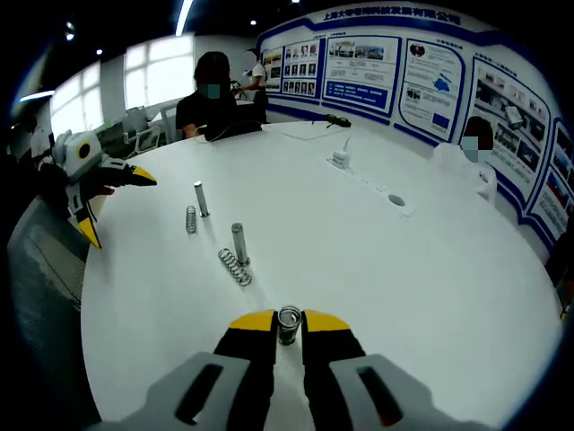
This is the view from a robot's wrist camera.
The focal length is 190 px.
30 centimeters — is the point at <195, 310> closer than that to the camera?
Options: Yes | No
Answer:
Yes
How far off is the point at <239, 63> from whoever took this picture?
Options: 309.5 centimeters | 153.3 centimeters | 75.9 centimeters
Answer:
309.5 centimeters
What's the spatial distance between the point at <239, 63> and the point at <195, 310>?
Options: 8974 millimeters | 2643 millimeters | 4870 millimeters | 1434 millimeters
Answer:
4870 millimeters
